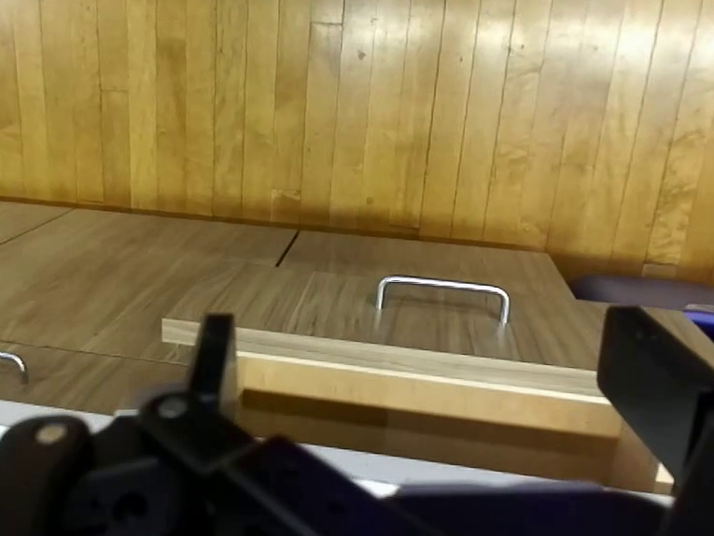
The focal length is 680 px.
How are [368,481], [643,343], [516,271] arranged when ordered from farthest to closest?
[516,271] > [368,481] > [643,343]

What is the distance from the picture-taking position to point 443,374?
2.014ft

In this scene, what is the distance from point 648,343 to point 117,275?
908mm

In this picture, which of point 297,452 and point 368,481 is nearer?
point 297,452

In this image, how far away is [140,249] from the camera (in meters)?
1.08

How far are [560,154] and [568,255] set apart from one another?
7.38 inches

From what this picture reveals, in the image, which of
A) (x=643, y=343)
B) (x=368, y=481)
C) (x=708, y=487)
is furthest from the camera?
(x=368, y=481)

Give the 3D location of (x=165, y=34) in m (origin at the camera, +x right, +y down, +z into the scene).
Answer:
(-0.359, -0.440, 1.256)

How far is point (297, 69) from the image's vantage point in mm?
1257

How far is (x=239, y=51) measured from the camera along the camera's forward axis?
4.118 ft

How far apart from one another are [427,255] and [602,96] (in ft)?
1.34

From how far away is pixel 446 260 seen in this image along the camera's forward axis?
1.20 meters

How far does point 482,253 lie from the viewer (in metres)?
1.26

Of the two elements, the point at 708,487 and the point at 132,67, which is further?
the point at 132,67

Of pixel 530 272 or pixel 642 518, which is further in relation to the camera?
pixel 530 272

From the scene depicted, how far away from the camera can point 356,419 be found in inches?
24.69

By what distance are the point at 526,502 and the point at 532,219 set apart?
124.3cm

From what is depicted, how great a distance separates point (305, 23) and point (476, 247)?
51.3 centimetres

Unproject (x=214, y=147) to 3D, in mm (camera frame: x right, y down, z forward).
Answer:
(-276, -233, 1298)

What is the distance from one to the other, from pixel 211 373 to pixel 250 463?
1.47 inches

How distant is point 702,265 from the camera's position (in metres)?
1.30

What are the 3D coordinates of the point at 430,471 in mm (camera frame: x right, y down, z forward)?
(54, 152, 521)

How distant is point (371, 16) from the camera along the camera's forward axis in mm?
1227
